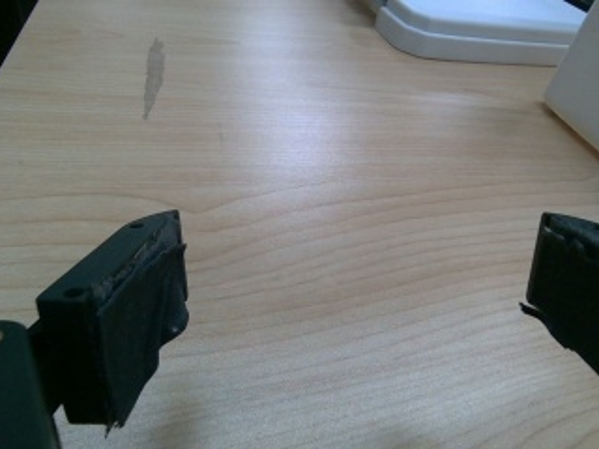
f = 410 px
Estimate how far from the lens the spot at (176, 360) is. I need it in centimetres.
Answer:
14.1 centimetres
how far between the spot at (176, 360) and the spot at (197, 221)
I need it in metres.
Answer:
0.069 metres
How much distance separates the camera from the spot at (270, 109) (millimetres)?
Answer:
271 millimetres
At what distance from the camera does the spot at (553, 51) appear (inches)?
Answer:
15.5 inches
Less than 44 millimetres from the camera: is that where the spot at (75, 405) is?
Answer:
no
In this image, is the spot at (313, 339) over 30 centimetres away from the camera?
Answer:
no
